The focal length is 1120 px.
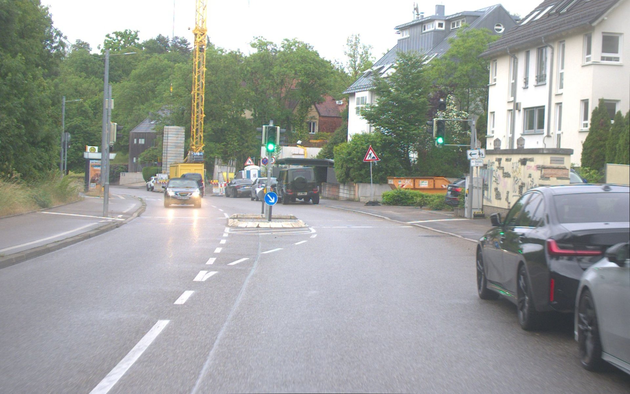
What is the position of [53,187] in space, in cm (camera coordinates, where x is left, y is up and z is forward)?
(1007, 22, 4368)

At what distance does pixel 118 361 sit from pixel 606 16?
39974mm

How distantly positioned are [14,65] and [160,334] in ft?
139

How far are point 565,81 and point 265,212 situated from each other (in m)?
18.1

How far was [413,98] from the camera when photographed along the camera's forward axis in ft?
209

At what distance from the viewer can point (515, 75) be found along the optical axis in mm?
58755

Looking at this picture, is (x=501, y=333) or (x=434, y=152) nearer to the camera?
(x=501, y=333)

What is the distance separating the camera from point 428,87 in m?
65.4

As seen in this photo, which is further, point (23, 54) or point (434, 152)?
point (434, 152)

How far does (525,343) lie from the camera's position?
10.4 m

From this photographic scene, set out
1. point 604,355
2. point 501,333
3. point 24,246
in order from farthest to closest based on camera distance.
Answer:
point 24,246 > point 501,333 > point 604,355

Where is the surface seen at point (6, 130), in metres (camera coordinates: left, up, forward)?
(11.09, 2.23, 40.72)

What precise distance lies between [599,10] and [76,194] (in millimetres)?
23442

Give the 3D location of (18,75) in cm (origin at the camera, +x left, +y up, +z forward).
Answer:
(1135, 450, 4330)

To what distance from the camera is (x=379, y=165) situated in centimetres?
6379

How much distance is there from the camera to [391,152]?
64.3 m

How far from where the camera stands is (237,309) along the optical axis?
1279cm

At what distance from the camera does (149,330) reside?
1104cm

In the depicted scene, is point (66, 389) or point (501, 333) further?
point (501, 333)

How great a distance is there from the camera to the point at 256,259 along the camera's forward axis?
66.5 ft

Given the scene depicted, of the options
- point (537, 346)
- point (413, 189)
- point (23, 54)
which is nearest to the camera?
point (537, 346)

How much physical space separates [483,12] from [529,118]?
78.5 ft

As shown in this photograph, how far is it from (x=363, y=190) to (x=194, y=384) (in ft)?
188
